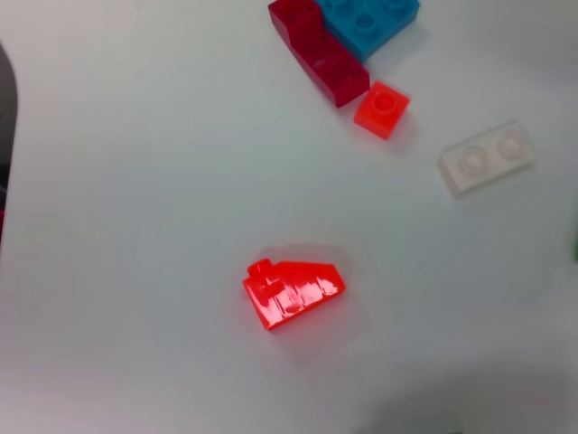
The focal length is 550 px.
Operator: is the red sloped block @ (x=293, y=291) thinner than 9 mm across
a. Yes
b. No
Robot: b. No
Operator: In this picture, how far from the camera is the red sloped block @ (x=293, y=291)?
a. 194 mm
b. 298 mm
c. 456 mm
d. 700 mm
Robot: a. 194 mm
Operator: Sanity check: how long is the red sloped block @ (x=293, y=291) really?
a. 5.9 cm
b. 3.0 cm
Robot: b. 3.0 cm
